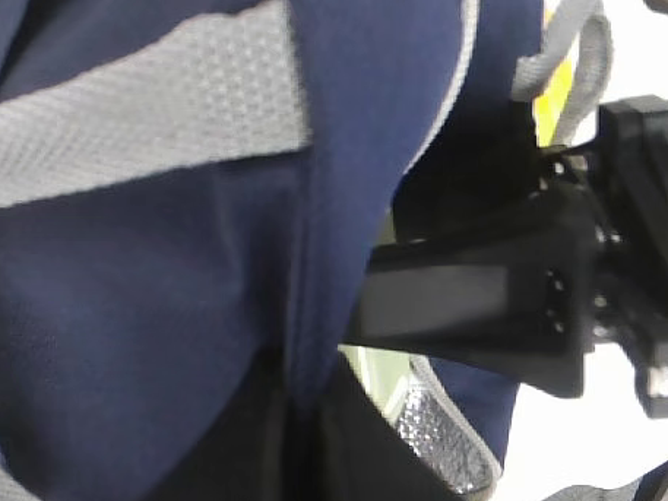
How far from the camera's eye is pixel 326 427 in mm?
93

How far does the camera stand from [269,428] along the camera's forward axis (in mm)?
91

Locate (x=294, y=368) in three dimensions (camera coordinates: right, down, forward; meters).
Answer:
(-0.006, 0.018, 0.106)

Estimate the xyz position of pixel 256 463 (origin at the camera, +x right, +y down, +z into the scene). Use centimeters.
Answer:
(-0.9, 2.5, 8.3)

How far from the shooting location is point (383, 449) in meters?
0.088

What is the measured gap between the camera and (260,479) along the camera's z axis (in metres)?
0.079

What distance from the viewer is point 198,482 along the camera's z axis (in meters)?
0.078

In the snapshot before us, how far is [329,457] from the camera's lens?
0.280ft

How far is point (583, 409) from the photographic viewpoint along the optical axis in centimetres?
46.5

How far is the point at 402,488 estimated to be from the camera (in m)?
0.079

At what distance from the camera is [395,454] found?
0.286 feet
